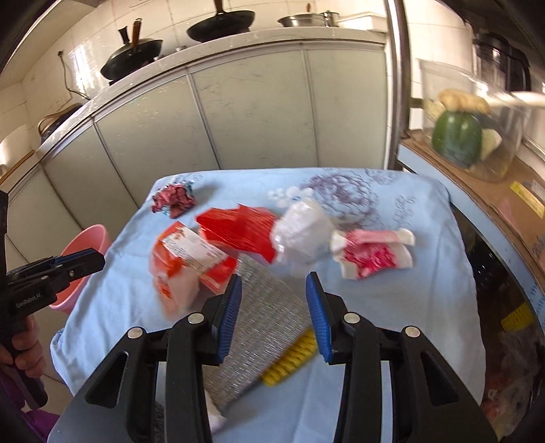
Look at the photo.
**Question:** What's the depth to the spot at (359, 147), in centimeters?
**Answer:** 85.2 centimeters

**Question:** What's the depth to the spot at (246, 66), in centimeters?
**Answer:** 53.6 centimeters

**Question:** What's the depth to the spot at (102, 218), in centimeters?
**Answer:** 72.3 centimeters

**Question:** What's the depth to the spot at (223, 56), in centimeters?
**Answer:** 49.2 centimeters

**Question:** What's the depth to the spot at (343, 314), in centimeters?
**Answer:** 8.1 centimeters

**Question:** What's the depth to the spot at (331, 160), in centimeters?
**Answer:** 86.7 centimeters

